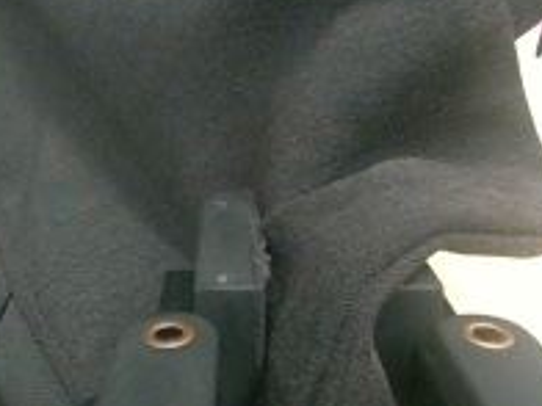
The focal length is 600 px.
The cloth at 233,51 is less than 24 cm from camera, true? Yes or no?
yes

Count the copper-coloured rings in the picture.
There are two copper-coloured rings.

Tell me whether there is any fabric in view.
Yes, there is.

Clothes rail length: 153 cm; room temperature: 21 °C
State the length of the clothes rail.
The clothes rail is 153 cm long.

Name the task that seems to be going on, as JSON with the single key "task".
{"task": "handling a piece of dark fabric with a gripper"}

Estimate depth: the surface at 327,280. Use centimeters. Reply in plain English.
I'd estimate 8 cm.

